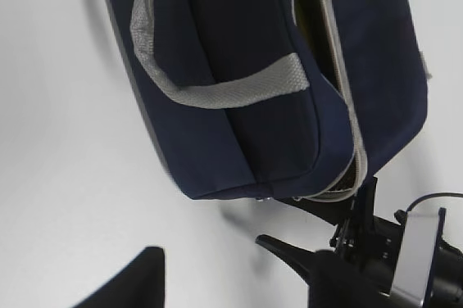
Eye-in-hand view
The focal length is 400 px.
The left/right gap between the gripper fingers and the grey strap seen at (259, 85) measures 11 mm to the right.
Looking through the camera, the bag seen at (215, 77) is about 263 mm away.
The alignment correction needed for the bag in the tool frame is 16 mm to the left and 42 mm up.
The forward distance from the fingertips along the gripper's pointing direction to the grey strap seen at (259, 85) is 125 mm.
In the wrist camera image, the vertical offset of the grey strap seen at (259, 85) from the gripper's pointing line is 43 mm up.
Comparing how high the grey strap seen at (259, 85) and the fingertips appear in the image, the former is higher.
